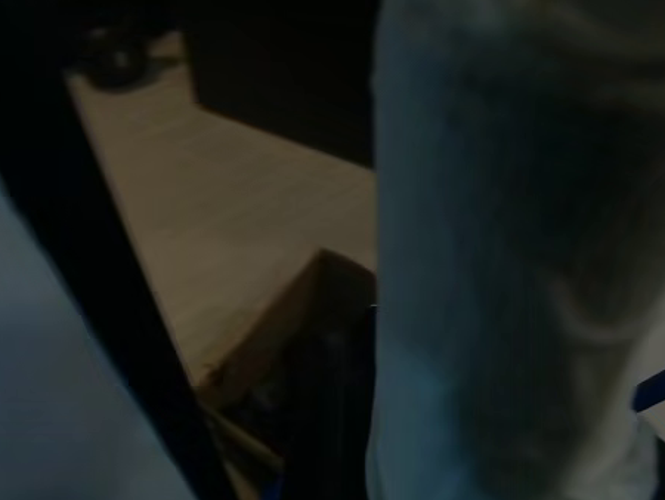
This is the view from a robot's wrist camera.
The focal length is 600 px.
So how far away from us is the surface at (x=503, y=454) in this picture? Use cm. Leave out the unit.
7.9

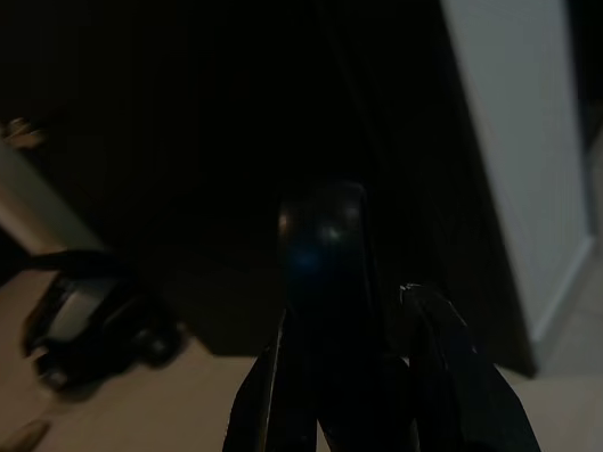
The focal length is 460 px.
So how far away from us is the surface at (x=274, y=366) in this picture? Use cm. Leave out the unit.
7.8

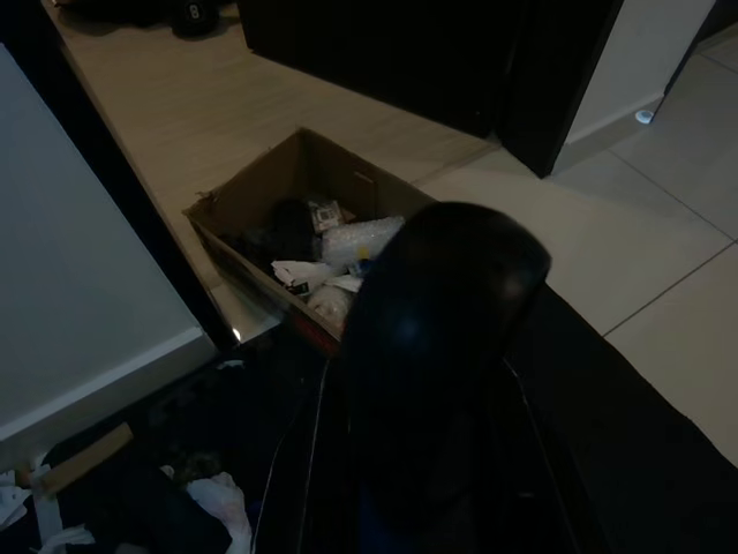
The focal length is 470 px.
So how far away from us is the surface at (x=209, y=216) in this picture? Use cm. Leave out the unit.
82.0

